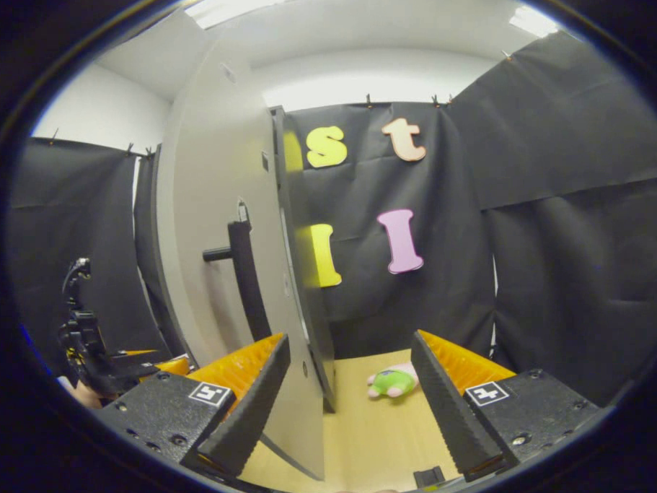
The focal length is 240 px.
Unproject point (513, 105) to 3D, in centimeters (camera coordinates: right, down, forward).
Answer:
(87.0, -79.1, 62.8)

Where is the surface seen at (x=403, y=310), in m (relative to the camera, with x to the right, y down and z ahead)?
(0.289, 0.283, 0.836)

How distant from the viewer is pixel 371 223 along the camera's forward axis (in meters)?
0.87

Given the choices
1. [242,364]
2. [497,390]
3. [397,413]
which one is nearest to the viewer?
[497,390]

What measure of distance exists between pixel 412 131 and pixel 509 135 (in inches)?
20.69

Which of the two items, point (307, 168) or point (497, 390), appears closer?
point (497, 390)

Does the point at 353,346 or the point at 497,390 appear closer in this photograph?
the point at 497,390

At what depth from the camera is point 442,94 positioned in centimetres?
85.5

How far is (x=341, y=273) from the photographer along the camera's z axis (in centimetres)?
86.9

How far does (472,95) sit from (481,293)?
1.17 m

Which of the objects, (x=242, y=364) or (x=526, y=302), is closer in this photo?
(x=242, y=364)

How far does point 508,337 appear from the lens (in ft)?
2.35

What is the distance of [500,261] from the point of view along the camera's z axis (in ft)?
2.54

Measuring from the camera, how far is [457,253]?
82.0cm

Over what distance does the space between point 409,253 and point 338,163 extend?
49.9 cm

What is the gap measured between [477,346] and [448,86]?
5.038ft

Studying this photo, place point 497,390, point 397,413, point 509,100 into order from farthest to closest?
point 509,100 > point 397,413 > point 497,390

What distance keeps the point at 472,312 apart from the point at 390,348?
0.39 meters

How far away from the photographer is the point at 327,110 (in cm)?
88.5

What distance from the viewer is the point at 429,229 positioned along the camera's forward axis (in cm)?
84.3

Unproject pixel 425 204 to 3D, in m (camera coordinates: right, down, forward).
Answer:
(0.380, -0.189, 0.842)

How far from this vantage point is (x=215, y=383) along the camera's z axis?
0.263ft

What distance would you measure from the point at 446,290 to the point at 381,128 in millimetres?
835
